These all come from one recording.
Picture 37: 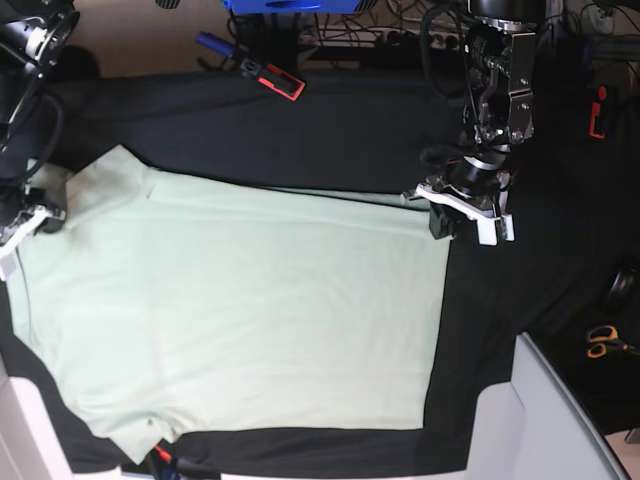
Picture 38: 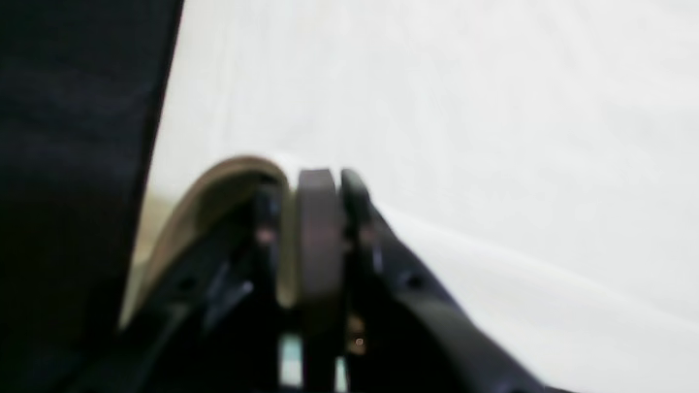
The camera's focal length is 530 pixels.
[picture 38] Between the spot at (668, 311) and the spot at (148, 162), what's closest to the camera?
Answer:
the spot at (148, 162)
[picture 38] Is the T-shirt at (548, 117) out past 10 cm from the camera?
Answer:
yes
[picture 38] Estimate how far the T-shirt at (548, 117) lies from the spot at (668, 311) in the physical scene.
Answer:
8.9 cm
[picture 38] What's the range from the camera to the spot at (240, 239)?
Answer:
9.6 cm
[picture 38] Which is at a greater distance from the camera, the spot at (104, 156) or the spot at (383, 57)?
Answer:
the spot at (383, 57)
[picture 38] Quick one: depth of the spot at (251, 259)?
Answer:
9.4 cm
